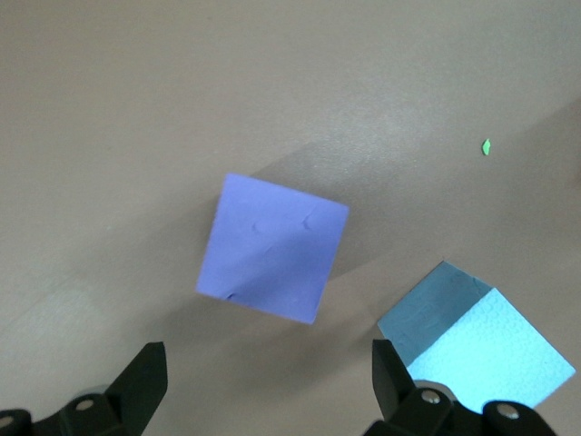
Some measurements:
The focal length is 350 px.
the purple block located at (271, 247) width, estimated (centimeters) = 6.0
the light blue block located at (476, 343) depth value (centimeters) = 16.0
